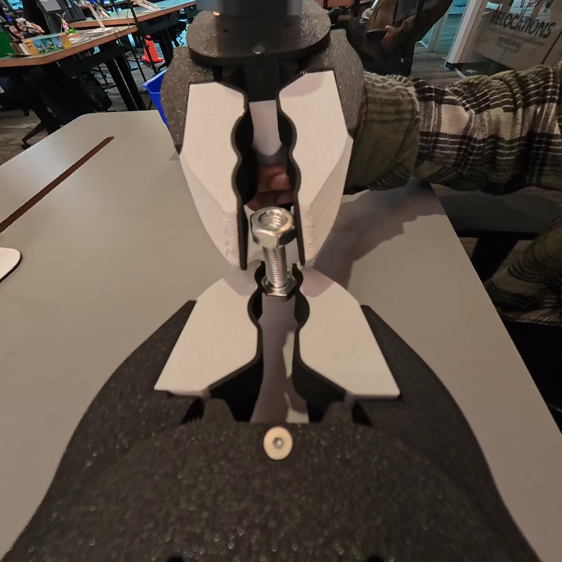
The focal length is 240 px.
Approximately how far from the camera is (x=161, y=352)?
7.2cm

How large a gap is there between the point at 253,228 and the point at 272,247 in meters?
0.010

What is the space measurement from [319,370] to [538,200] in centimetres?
50.1

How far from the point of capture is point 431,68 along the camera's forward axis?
10.320 ft

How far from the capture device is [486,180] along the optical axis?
0.246 m

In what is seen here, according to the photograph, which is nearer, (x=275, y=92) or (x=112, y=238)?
(x=275, y=92)

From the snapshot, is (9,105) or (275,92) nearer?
(275,92)

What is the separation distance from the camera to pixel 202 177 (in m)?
0.093

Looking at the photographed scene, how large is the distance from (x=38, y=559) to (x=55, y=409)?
20.3 centimetres

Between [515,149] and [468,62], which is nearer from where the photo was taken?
[515,149]

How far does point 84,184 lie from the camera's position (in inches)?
15.24

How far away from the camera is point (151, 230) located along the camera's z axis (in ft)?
0.995

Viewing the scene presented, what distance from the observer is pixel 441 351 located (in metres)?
0.185

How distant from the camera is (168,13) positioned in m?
2.724

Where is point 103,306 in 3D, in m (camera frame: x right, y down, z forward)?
(-0.177, 0.025, 0.235)

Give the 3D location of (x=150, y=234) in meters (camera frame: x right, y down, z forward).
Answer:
(-0.165, -0.058, 0.298)

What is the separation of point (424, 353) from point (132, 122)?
73.3cm

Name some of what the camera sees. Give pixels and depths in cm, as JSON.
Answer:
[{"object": "nut", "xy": [271, 228], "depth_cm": 8.9}, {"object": "bolt", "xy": [275, 267], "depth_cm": 10.5}, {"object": "table", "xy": [106, 243], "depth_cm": 29.4}]
